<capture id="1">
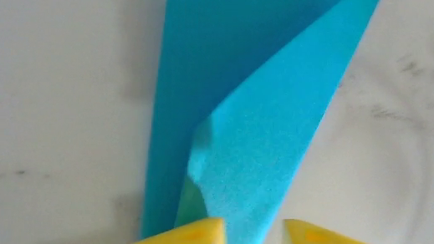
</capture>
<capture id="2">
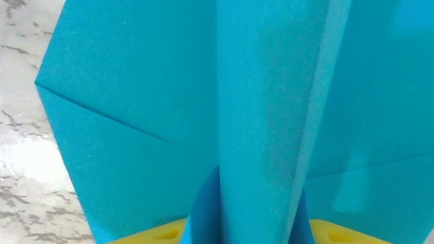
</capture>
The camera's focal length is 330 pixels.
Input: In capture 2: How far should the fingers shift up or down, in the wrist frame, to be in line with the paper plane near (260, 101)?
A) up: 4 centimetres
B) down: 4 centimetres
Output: A
